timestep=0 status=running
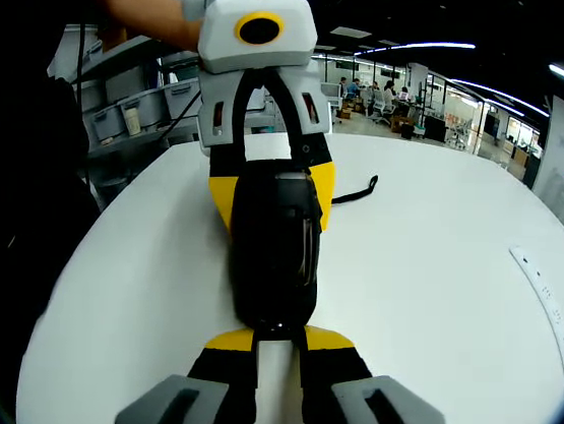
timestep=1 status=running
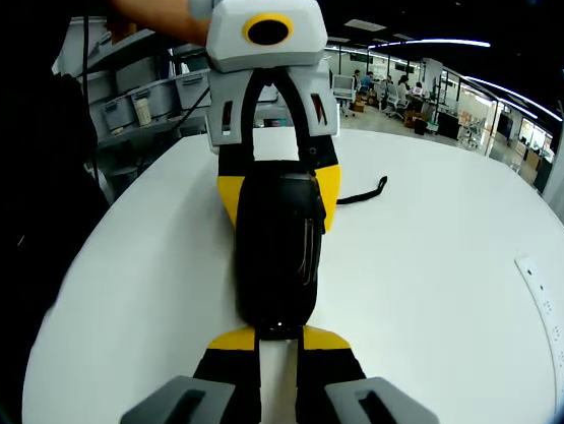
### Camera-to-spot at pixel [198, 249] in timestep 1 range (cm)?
~18.5 cm.

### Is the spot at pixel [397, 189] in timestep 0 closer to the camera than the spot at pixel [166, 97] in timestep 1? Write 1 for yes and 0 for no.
1

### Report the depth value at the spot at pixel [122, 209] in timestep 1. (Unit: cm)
~24.5 cm.

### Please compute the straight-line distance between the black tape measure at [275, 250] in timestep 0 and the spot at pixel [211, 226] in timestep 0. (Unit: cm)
~13.8 cm.

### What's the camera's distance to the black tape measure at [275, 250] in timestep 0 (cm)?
~9.0 cm.

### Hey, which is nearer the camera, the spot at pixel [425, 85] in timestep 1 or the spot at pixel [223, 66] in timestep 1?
The spot at pixel [223, 66] in timestep 1.

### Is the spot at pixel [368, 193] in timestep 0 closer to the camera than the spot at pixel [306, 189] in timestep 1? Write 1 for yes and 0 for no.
0

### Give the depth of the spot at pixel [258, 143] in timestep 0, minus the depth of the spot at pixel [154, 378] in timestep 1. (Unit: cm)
35.0 cm.

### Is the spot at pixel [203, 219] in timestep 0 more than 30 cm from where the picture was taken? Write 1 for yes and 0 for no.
0

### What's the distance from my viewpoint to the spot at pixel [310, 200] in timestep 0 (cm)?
~9.7 cm.

